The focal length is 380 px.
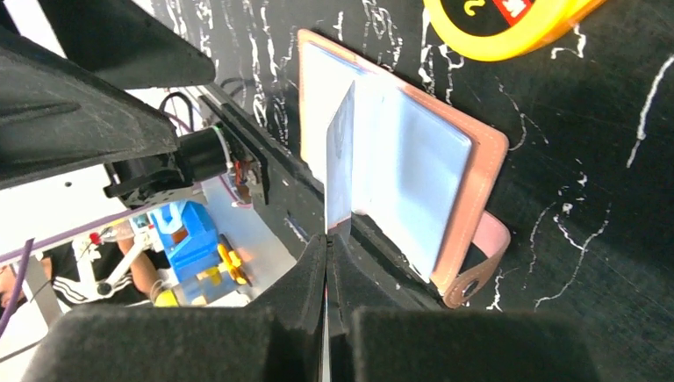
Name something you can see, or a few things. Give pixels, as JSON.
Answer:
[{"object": "card", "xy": [339, 153]}]

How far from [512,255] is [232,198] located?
47.9 centimetres

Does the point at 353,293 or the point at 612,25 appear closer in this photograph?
the point at 353,293

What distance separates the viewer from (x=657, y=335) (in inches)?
5.36

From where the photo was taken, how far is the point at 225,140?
468 mm

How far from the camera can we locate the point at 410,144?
19.5cm

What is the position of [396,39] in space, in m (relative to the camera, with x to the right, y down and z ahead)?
(0.029, -0.075, 0.188)

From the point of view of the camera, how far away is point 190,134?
461 mm

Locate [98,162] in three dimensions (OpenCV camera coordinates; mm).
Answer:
(-92, -11, 144)

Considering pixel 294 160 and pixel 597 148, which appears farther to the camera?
pixel 294 160

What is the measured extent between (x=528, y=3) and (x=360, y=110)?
0.379ft

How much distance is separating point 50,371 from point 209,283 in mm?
871

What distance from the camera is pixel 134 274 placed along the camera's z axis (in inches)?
57.32

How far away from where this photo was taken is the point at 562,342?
0.032 m

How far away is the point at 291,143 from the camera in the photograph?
33.9cm

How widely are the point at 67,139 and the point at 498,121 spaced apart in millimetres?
169

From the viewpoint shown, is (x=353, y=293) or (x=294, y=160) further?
(x=294, y=160)

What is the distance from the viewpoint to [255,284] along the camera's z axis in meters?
0.707
